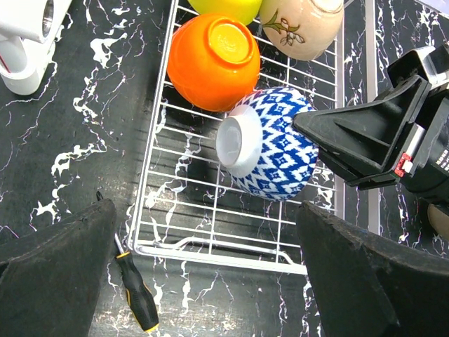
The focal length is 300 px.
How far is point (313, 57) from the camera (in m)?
0.425
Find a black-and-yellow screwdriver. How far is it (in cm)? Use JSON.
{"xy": [139, 298], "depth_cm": 31.1}
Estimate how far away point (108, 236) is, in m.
0.139
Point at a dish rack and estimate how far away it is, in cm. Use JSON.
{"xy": [201, 222], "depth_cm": 37.4}
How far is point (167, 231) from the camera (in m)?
0.356
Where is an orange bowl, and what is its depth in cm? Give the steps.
Position in the image: (214, 61)
Edges: (170, 54), (258, 70)
Span in the image = √((258 - 170)² + (70 - 54)²) = 89 px
Actual span ≈ 9.8 cm
Distance = focal length × actual span / span in the image = 300 × 9.8 / 89 = 33.0 cm
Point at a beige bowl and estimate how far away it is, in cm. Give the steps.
Position in the image: (301, 22)
Edges: (264, 30), (338, 30)
Span in the image = 338 - 264 = 74 px
Actual span ≈ 9.7 cm
Distance = focal length × actual span / span in the image = 300 × 9.7 / 74 = 39.3 cm
